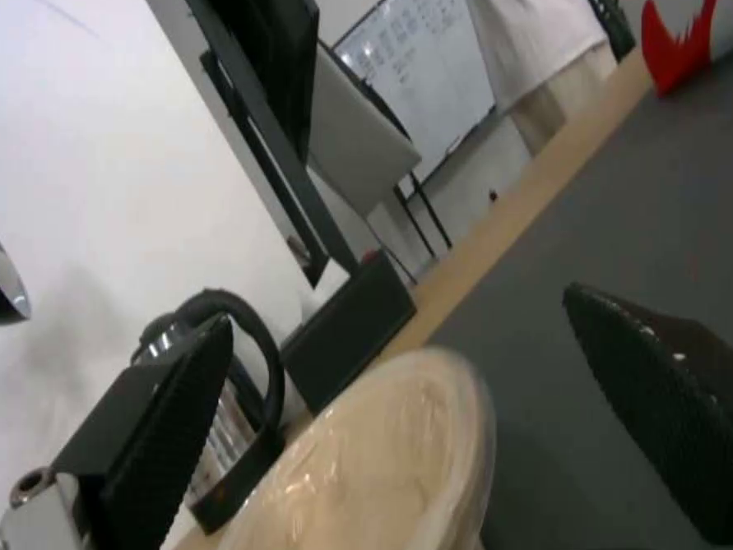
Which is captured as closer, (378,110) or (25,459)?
(25,459)

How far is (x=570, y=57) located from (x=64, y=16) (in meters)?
1.200

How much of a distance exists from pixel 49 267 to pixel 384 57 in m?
2.430

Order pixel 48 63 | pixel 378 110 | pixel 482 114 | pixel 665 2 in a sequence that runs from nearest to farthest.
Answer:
pixel 665 2 → pixel 48 63 → pixel 378 110 → pixel 482 114

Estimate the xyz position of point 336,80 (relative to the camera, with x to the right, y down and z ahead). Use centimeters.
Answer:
(-12.4, -59.9, 164.2)

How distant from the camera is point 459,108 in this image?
284.6cm

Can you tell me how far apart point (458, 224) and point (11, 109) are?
2.669m

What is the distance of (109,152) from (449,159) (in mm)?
2518

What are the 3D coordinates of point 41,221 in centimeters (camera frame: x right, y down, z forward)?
(-55.1, -6.8, 66.4)

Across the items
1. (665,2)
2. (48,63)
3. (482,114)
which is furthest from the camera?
(482,114)

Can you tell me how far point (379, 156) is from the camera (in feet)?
6.308

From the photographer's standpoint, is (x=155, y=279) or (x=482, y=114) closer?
(x=155, y=279)

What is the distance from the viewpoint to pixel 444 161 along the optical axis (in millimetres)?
2888

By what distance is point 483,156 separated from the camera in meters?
2.958

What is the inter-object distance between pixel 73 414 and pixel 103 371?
0.082 m

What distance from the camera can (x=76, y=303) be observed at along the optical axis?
0.694m

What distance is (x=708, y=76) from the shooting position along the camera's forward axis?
1.434 feet

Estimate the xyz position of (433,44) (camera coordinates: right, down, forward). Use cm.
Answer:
(47.2, -120.2, 277.6)

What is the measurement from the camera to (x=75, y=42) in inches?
25.50

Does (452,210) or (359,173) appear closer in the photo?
(359,173)

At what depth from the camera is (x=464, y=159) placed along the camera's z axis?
2936 millimetres

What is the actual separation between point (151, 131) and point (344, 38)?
2.253m

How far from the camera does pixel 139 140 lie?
68.1cm
